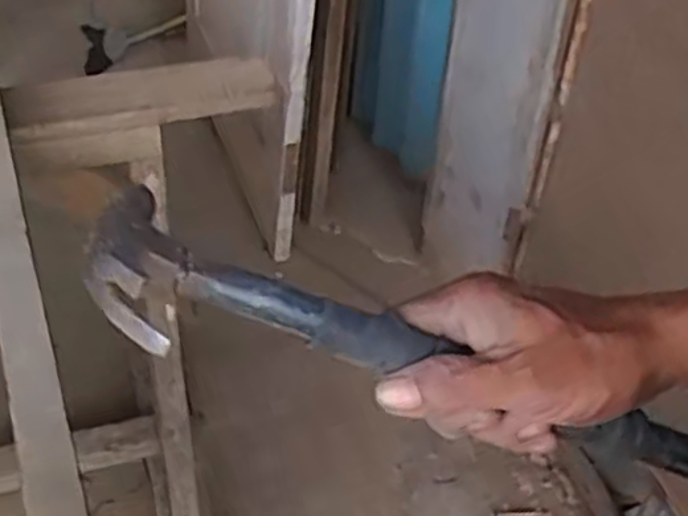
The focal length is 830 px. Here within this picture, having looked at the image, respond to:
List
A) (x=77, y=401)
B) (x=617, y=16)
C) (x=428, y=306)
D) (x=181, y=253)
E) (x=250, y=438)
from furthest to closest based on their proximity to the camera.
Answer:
(x=250, y=438) > (x=77, y=401) > (x=617, y=16) > (x=428, y=306) > (x=181, y=253)

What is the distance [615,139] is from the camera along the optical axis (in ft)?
4.468

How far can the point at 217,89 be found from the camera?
1.030m

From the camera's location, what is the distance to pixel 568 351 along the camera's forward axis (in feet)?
1.208

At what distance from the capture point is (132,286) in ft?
1.027

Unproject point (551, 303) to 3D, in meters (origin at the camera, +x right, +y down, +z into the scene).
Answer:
(0.092, 0.021, 0.381)

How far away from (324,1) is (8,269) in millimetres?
1154

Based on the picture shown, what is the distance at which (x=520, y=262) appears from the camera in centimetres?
148.8

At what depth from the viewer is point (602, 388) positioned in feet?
1.209

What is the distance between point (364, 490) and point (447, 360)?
119.1 centimetres

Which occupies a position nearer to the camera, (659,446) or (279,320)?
(279,320)

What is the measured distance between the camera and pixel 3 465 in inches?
56.44

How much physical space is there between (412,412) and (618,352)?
0.302 feet

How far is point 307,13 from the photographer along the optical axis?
1.597m

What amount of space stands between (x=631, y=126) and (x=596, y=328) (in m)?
1.065

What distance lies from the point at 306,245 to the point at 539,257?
2.249ft

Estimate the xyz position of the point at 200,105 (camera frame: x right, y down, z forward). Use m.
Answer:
(-0.178, -0.188, 1.021)

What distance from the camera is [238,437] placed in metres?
1.586

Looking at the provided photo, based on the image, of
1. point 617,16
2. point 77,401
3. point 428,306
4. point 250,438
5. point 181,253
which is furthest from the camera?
point 250,438

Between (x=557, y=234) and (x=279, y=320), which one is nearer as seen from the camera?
(x=279, y=320)

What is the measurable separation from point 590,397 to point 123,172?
809 millimetres

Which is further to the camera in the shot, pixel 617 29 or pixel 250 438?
pixel 250 438

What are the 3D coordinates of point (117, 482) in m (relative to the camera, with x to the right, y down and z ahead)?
(-0.403, 0.398, 1.438)
